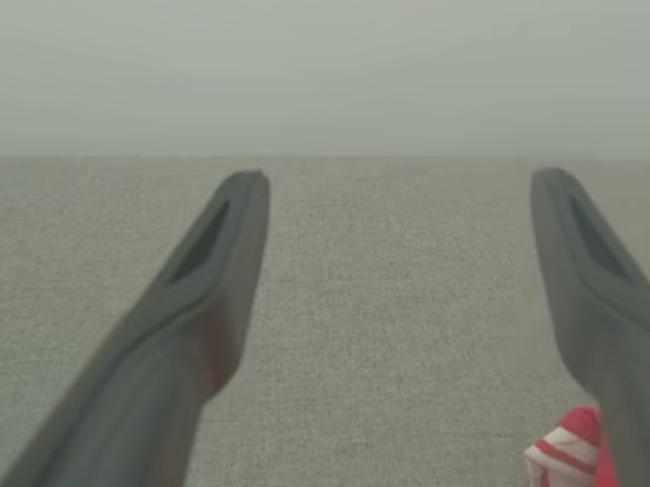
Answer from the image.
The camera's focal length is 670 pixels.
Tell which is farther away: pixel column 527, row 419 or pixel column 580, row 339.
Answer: Pixel column 527, row 419 is more distant.
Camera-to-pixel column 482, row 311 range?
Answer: I'd say 34.4 centimeters.
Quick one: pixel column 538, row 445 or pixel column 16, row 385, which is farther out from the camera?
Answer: Pixel column 16, row 385 is farther.
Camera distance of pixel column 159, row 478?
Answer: Somewhere near 7.3 centimeters.
